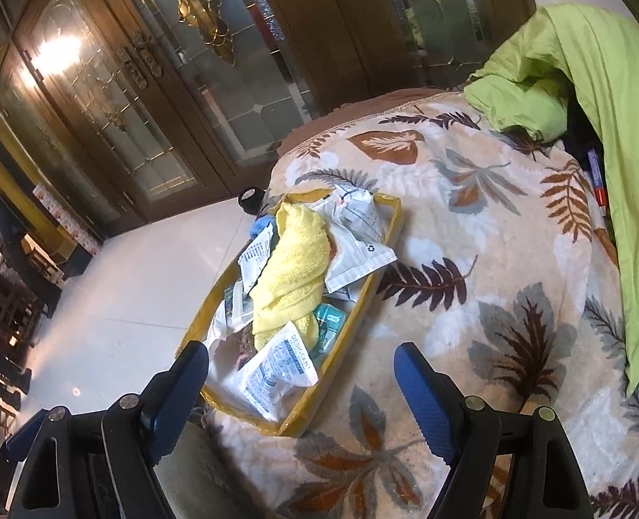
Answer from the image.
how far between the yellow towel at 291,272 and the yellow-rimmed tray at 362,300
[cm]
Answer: 7.2 cm
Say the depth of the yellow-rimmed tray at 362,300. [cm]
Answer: 25.9 cm
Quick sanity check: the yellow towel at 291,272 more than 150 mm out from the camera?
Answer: Yes
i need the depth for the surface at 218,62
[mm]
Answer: 892 mm
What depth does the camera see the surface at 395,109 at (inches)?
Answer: 21.6 in
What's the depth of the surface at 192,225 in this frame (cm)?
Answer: 144.0 cm
